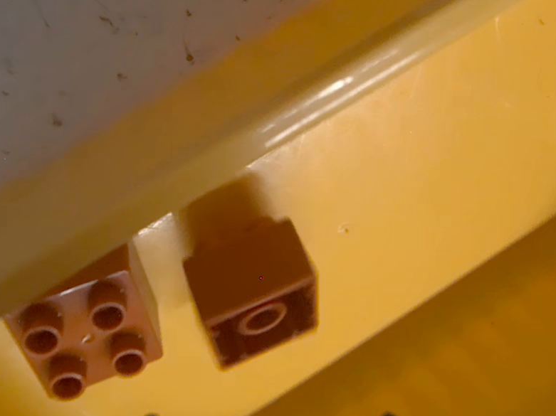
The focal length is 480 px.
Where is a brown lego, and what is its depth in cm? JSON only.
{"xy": [86, 333], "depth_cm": 12.4}
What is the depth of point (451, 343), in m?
0.188
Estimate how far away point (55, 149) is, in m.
0.125
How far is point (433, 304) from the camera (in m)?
0.194
